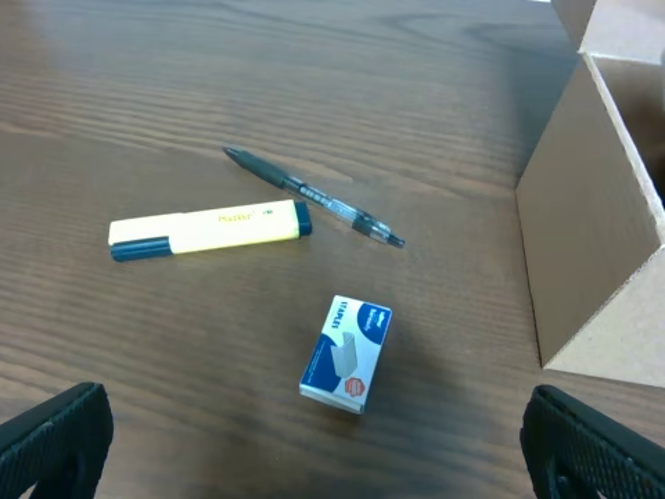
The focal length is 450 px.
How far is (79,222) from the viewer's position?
0.901 feet

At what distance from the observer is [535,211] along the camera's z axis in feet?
0.892

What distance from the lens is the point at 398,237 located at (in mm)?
278

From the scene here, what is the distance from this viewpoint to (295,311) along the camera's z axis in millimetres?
245

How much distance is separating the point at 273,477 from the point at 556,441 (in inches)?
5.56

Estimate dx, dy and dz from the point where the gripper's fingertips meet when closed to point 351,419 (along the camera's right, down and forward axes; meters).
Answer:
(0.014, 0.045, 0.115)

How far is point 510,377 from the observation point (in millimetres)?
228

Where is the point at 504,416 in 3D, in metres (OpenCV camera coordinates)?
(0.081, 0.079, 0.215)

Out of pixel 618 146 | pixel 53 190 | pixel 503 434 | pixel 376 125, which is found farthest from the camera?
pixel 376 125

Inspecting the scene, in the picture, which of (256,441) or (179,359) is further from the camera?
(179,359)

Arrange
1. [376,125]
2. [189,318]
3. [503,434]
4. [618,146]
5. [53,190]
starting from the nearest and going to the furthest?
1. [618,146]
2. [503,434]
3. [189,318]
4. [53,190]
5. [376,125]

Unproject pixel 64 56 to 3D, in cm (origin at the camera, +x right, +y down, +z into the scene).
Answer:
(-24.3, -17.5, 39.4)

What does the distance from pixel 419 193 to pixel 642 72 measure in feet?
0.444

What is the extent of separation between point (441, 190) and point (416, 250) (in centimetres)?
5.9

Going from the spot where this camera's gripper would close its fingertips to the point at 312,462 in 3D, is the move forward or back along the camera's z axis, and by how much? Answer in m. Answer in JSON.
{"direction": "forward", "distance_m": 0.102}

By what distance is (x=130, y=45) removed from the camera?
0.412 meters

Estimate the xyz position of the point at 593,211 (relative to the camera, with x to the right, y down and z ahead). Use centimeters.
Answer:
(11.5, -1.7, 20.2)

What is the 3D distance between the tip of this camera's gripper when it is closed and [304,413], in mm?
124

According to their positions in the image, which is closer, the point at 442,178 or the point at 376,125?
the point at 442,178

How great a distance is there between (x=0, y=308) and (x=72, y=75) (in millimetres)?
235

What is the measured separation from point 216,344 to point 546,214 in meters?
0.193

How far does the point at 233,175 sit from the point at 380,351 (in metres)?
0.164

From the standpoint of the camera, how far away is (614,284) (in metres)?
0.177

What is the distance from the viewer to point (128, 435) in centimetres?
19.9

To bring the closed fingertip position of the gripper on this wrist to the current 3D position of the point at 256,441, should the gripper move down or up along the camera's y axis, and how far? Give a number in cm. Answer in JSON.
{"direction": "down", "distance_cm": 5.3}

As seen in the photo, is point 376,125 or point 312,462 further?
point 376,125

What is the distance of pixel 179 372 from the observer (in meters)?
0.219
